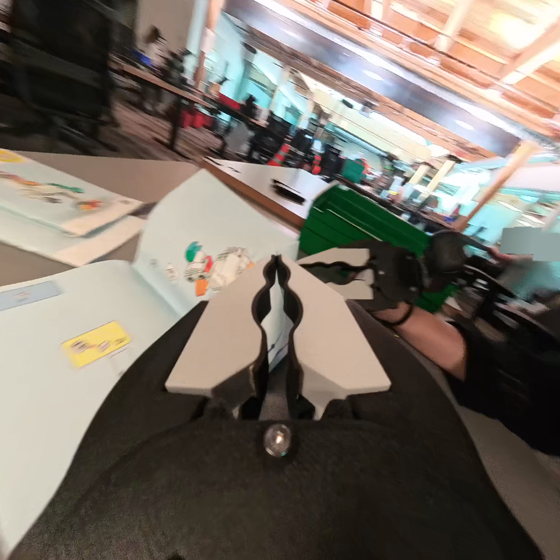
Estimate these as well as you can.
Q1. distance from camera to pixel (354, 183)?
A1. about 370 cm

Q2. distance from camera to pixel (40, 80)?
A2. about 126 cm

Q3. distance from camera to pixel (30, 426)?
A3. about 12 cm

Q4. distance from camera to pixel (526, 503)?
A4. about 22 cm

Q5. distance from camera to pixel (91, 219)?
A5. about 26 cm

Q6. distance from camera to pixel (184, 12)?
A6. about 481 cm

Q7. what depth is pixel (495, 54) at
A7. about 408 cm

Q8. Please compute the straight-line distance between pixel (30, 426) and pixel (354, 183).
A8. about 413 cm

